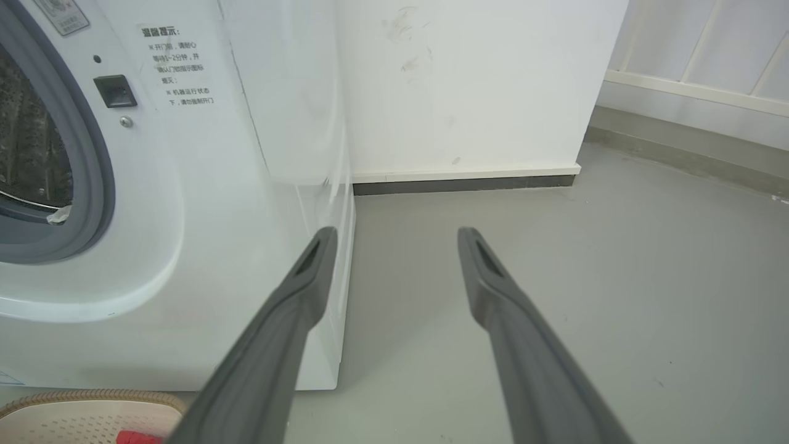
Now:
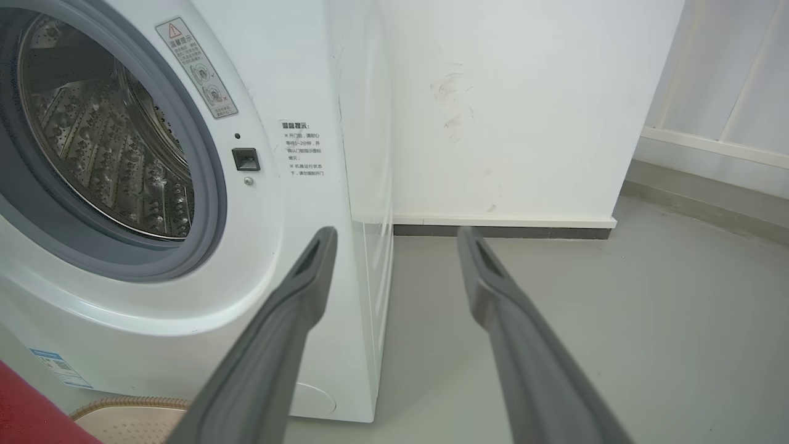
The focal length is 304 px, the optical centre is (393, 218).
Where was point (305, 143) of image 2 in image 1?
[179, 58]
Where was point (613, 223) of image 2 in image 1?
[577, 169]
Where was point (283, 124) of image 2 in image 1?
[144, 31]
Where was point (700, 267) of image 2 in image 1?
[660, 208]
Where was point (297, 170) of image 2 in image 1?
[177, 98]
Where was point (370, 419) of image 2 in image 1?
[332, 386]
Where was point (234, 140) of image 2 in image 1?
[95, 66]
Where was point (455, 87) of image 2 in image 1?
[409, 22]
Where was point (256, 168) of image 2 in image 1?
[132, 103]
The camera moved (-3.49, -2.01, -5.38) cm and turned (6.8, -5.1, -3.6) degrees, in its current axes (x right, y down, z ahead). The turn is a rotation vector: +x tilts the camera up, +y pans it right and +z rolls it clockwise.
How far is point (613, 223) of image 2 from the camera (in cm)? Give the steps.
Match in image 1: (577, 169)
Lens distortion: small
Corrected for the turn = (577, 169) rotated by (-6.8, 5.1, 3.6) degrees = (616, 217)
Disparity in y = 217 − 223 = -6 px, too small to triangulate
Estimated depth ≈ 93.4 cm
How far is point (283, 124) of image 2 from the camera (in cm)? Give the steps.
Match in image 1: (144, 31)
Lens distortion: too large to triangulate
Estimated depth ≈ 25.4 cm
